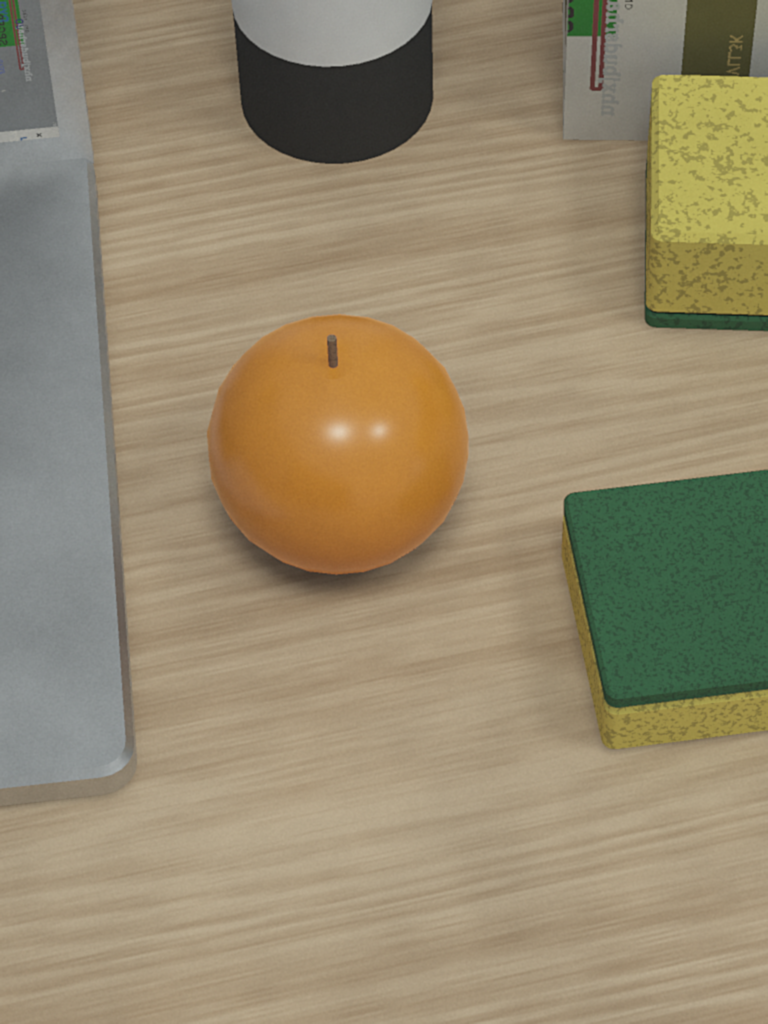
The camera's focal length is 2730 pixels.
Q: So how far away from us is the spot at pixel (43, 770) in this picture?
A: around 68.3 cm
Q: Could you estimate how far the spot at pixel (709, 627) is from the camera?
A: around 68.9 cm
Q: Checking: how far is the spot at pixel (395, 51) from my camera right now?
A: around 80.4 cm
